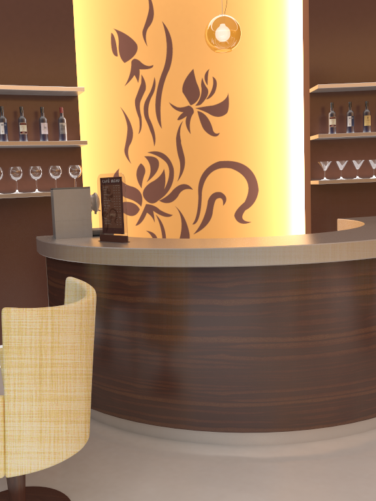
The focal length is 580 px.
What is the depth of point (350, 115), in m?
5.38
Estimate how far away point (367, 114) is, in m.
5.38
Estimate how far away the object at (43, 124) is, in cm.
491.7
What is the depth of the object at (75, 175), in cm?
505.8
